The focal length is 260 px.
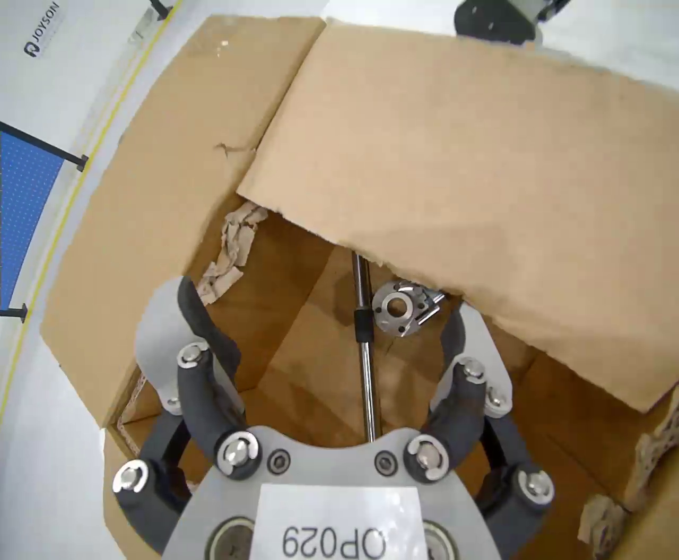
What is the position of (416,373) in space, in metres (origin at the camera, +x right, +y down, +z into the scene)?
(0.083, 0.082, 0.239)

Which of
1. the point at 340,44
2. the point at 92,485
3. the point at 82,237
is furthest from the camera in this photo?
the point at 92,485

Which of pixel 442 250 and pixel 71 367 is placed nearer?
pixel 442 250

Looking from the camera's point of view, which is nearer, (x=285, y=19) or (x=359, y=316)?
(x=285, y=19)

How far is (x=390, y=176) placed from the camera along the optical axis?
5.27 inches

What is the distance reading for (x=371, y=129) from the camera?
0.139 meters

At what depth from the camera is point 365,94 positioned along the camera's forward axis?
0.142 meters

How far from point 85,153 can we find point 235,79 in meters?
2.730

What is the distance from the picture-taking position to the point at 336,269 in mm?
287

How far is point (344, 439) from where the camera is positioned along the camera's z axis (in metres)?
0.256

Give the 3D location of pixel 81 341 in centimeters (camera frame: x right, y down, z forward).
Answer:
(-18.6, 4.2, 18.1)

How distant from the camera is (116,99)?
6.018 ft

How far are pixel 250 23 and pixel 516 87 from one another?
18.2 centimetres

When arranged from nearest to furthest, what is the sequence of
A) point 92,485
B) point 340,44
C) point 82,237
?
point 340,44, point 82,237, point 92,485

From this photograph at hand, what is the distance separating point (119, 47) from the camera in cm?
175.8

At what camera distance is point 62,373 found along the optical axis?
158.6 centimetres

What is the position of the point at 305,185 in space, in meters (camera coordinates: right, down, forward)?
(-0.014, -0.059, 0.148)

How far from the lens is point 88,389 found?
0.173 metres

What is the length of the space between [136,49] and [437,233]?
9.939ft

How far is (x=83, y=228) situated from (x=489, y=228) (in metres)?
0.286

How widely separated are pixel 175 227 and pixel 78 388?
0.143 m

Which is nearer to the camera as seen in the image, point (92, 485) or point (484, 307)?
point (484, 307)

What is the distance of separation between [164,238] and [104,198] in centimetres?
8.1
